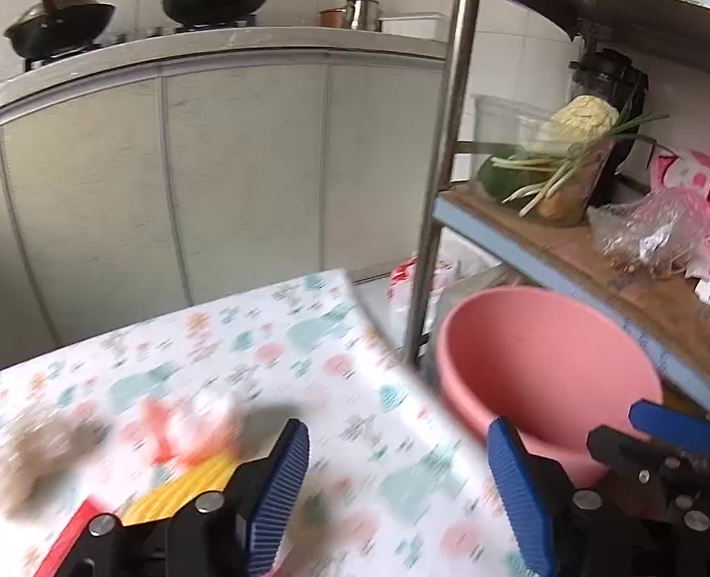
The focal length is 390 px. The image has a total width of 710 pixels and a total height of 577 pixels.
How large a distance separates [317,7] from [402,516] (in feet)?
5.15

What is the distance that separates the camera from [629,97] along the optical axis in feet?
1.41

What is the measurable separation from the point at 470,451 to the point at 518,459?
16.5cm

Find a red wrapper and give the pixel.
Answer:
[61, 551]

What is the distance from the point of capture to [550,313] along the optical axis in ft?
1.32

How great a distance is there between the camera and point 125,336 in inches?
12.52

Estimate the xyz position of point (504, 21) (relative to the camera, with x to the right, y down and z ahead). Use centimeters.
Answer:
(35.3, -70.1, 78.7)

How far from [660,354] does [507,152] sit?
1.080ft

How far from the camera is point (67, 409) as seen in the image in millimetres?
253

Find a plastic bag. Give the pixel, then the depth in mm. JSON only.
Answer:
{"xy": [646, 233], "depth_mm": 349}

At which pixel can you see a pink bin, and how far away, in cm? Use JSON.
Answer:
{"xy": [551, 366], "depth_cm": 42.3}

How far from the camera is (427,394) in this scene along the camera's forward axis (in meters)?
0.28

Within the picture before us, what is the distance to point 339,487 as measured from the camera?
0.23 meters

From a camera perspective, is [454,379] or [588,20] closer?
[454,379]

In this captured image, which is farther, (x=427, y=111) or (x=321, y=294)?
(x=427, y=111)

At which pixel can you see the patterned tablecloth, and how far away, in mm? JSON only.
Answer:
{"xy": [392, 538], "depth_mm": 194}

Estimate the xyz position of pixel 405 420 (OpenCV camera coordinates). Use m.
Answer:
(0.036, 0.095, 0.270)

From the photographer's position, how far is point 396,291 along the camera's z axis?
101.7 cm

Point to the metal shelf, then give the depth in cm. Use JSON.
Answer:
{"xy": [691, 328], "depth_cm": 30.6}

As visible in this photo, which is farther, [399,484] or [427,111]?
[427,111]

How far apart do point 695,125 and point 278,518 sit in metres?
0.82

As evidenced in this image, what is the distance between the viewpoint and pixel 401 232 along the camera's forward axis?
48.87 inches
